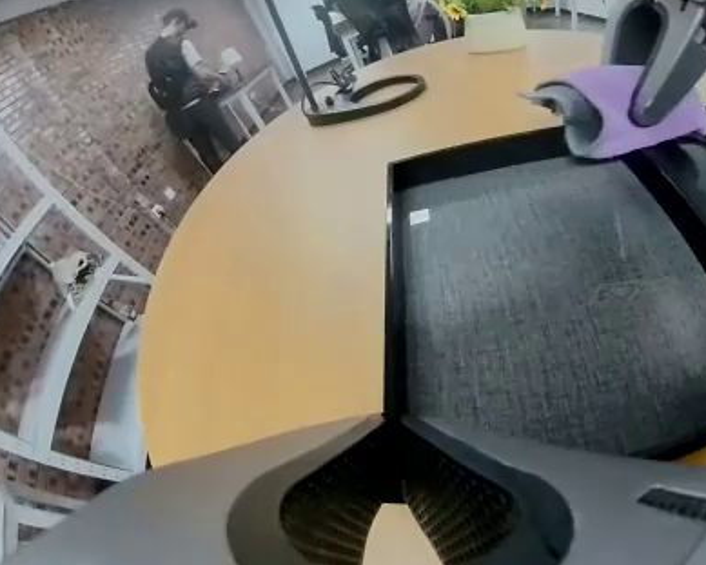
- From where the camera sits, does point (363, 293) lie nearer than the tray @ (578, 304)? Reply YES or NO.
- NO
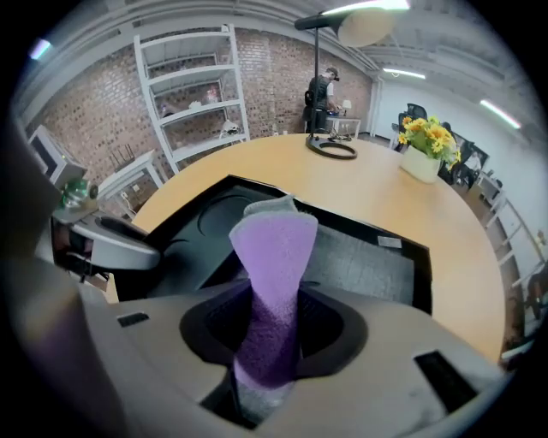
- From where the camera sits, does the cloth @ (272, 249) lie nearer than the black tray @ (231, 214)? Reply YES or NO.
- YES
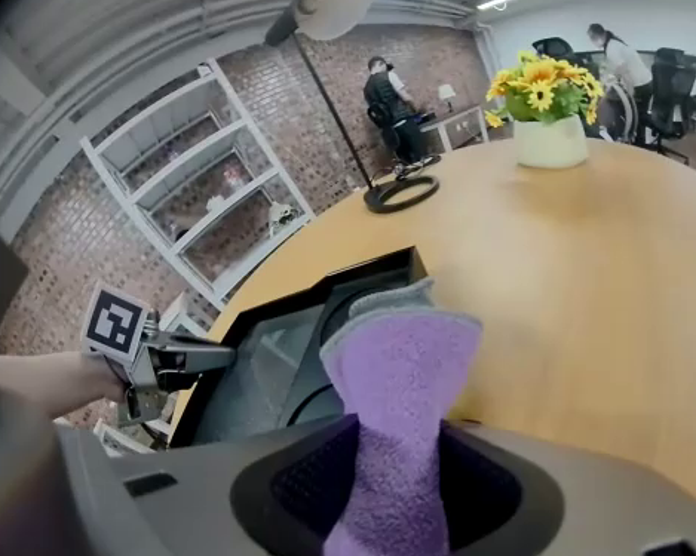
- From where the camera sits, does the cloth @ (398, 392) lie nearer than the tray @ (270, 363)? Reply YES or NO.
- YES
